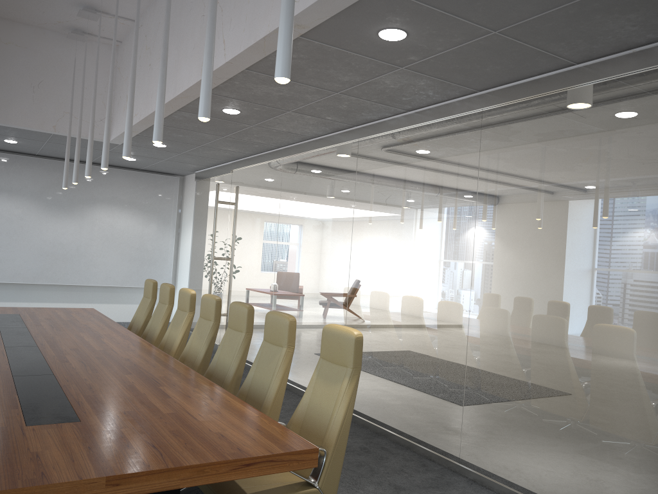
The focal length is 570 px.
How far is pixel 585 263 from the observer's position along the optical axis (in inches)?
168

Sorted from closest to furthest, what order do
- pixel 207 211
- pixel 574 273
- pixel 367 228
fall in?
pixel 574 273 < pixel 367 228 < pixel 207 211

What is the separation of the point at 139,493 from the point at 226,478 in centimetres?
40

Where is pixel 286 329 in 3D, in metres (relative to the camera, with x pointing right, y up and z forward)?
(-0.33, -0.64, 4.48)

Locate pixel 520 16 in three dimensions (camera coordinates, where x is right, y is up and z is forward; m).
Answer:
(1.23, 1.48, 3.65)

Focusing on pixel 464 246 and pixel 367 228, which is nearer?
pixel 464 246

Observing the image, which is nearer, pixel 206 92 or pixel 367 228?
pixel 206 92

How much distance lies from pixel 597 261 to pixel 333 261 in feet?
11.8

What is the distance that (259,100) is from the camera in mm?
6095

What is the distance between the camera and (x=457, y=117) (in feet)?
18.2

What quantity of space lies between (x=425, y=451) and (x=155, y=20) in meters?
5.95

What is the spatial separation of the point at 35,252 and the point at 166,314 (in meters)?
5.55

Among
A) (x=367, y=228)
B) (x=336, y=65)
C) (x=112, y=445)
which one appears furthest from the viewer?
(x=367, y=228)

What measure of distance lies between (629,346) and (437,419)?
208cm

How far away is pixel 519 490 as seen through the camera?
4633mm

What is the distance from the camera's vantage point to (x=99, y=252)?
1181 cm

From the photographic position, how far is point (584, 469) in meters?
4.17

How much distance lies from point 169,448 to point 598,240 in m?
3.28

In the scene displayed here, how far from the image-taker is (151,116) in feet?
23.4

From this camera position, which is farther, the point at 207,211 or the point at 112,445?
the point at 207,211

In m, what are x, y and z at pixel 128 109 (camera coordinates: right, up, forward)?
(-1.77, 1.22, 5.03)

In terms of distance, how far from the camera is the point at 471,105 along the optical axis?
5.35 metres

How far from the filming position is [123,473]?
242 centimetres
